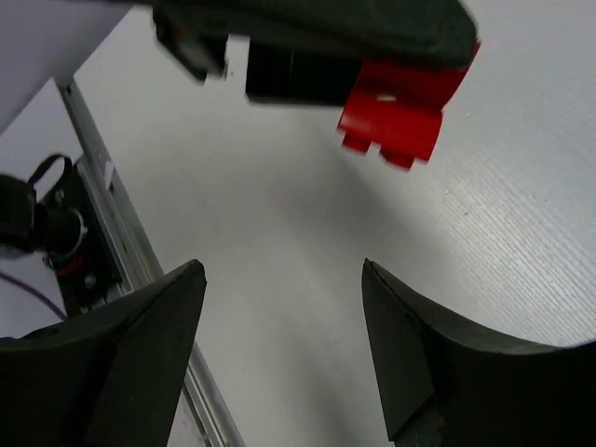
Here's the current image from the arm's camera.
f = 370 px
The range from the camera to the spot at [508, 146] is 302 mm.
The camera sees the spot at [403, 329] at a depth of 93 mm.
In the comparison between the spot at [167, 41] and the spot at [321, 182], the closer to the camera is the spot at [167, 41].
